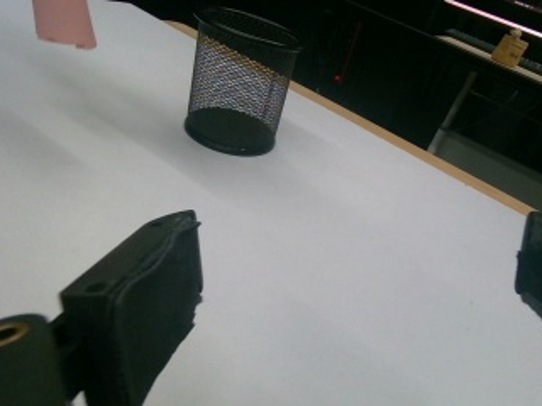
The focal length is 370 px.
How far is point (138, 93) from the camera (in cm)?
35.1
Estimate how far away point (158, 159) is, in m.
0.275
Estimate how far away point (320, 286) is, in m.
0.223
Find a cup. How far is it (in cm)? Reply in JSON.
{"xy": [248, 46], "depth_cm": 26.8}
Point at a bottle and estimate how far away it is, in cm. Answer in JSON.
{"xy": [512, 46], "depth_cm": 112.8}
